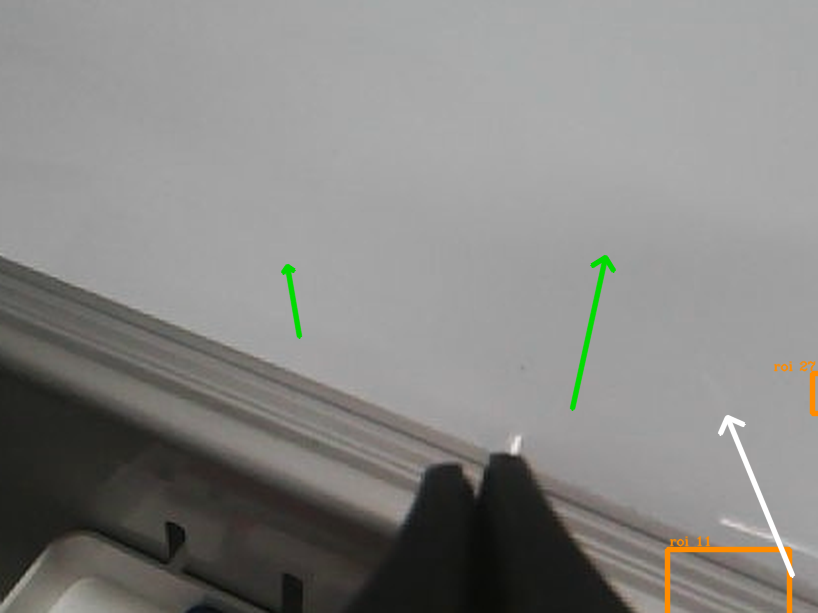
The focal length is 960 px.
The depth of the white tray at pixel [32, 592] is 28.9 cm.
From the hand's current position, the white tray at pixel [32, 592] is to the left.
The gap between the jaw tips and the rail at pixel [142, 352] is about 10.5 cm.
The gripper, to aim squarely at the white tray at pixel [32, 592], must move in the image down.
